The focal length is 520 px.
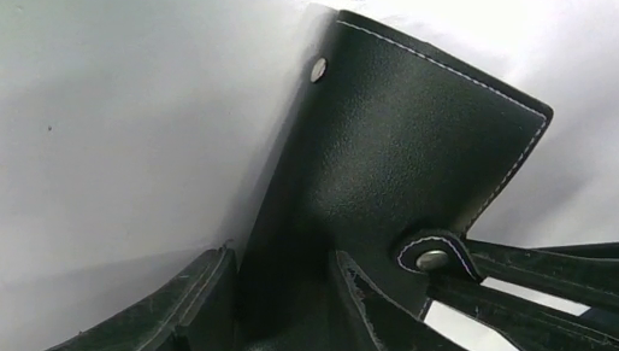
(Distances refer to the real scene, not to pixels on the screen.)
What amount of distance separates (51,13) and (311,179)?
0.073 m

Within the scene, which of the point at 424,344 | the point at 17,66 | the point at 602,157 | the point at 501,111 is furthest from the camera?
the point at 602,157

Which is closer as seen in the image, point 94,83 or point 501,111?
point 94,83

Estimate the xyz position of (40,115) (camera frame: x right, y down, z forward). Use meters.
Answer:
(-0.058, -0.013, 0.111)

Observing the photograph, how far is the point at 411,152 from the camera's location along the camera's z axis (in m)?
0.150

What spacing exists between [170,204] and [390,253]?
0.223 ft

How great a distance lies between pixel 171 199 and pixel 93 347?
63 mm

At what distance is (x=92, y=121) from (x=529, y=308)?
0.407 feet

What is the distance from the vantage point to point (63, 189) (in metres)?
0.119

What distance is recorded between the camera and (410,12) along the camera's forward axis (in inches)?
5.92

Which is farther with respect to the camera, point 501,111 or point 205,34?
point 501,111

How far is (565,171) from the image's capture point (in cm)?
22.4

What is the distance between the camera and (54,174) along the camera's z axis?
0.117m

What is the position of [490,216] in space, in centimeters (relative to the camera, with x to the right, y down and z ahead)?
(7.2, 1.6, 20.8)

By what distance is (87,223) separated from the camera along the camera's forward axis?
0.125 m

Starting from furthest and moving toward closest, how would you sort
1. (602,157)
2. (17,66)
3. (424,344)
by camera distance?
1. (602,157)
2. (17,66)
3. (424,344)

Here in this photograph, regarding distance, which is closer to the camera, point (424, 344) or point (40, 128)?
point (424, 344)

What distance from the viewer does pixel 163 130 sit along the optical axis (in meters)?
0.126

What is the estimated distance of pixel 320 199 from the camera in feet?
0.477

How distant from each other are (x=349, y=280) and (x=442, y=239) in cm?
5.4

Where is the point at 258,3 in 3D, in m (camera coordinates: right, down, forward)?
(-0.012, -0.041, 0.126)

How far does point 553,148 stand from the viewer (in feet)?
0.697

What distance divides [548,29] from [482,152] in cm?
5.7
